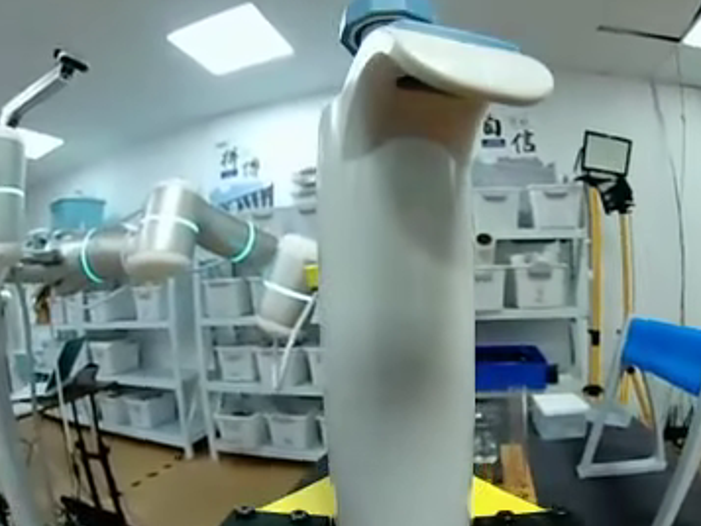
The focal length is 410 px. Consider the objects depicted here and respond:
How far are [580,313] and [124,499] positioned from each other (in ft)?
9.01

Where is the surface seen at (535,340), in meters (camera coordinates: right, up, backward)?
(1.183, -0.480, -2.445)

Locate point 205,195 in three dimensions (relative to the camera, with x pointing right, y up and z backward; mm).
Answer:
(-1193, 577, -3238)

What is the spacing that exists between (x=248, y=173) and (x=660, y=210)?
301.0cm

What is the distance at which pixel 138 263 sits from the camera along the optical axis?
0.73 m

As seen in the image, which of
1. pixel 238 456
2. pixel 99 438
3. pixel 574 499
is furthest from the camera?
pixel 238 456

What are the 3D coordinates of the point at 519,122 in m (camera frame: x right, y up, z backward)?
(1.108, 0.994, -2.556)

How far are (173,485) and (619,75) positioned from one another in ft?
13.33

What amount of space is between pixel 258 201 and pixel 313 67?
1063 millimetres

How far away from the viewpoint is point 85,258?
2.570 feet

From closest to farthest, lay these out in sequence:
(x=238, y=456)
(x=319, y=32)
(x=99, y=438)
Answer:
(x=99, y=438), (x=319, y=32), (x=238, y=456)

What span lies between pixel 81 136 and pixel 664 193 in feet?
15.76

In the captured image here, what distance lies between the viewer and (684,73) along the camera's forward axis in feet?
6.74

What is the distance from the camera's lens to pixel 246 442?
238.6cm

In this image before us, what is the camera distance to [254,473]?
7.382ft

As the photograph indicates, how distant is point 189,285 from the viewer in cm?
302.0

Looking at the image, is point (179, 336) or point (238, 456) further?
point (179, 336)

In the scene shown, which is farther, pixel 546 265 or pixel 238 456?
pixel 238 456

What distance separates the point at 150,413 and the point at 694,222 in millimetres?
4238

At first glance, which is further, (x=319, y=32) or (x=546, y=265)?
(x=319, y=32)

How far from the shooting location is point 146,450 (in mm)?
2621

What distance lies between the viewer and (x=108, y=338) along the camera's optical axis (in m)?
3.26

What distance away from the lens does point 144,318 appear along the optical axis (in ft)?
8.83
